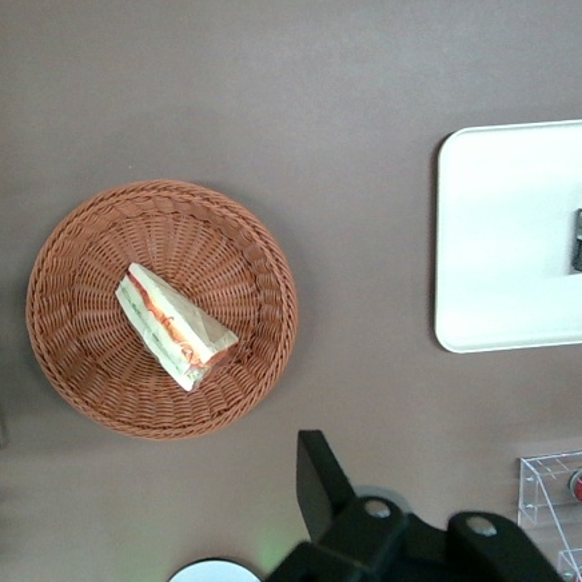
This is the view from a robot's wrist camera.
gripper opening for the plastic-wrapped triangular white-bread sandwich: 2.7 in.
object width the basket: 11.5 in.
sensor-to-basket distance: 23.0 in.
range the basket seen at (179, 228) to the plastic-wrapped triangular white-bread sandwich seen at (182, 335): 5.2 in.
